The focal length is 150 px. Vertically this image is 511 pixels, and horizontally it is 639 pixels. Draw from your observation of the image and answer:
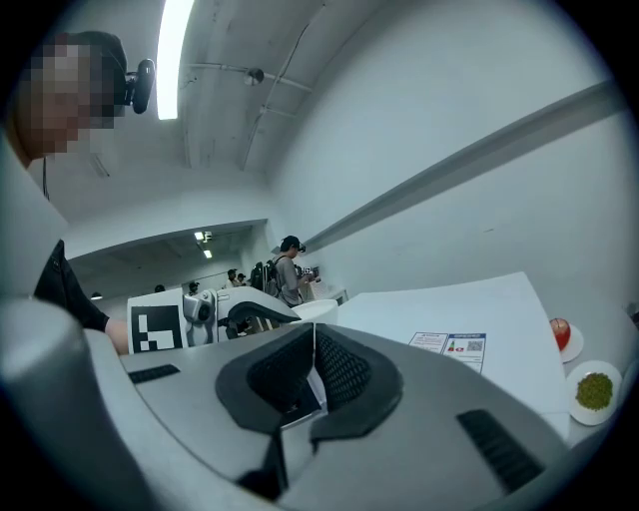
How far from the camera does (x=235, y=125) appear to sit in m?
1.58

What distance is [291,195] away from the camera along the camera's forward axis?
2031 mm

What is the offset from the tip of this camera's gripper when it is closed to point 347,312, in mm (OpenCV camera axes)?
(81, 100, 256)

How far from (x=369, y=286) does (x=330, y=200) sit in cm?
99.0

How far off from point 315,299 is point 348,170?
4.598ft

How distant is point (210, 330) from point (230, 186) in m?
2.70

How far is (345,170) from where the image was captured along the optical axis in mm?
1263

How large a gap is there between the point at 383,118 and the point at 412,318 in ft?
4.34

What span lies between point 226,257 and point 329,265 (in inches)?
192.06

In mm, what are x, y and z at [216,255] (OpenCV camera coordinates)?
(-3831, 135, 5019)

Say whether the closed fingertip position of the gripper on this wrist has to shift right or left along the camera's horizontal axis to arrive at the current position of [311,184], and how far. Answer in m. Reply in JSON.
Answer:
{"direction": "left", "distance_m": 0.081}

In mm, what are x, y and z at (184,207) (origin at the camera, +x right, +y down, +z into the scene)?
(-1979, -668, 1739)

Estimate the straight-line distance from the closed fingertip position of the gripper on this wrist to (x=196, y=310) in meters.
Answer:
0.12

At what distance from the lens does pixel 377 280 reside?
1.42 m

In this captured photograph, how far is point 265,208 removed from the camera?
2.44m

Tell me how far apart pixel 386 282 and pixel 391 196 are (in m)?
0.78

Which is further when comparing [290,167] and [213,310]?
[290,167]

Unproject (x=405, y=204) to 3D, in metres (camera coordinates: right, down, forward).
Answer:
(0.677, -0.375, 1.047)

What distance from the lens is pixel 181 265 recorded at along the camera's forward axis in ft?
14.18

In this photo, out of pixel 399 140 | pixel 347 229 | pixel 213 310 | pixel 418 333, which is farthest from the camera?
pixel 347 229

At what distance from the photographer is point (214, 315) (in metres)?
0.15

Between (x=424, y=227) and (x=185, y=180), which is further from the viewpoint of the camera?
(x=185, y=180)

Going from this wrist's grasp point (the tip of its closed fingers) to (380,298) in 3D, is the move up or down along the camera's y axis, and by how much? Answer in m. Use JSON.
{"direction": "down", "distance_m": 0.069}

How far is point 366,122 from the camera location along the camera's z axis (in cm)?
96.1

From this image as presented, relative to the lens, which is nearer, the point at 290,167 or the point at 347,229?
the point at 347,229

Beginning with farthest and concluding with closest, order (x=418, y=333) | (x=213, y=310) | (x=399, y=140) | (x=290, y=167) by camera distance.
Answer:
(x=290, y=167)
(x=399, y=140)
(x=418, y=333)
(x=213, y=310)

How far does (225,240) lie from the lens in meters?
5.09
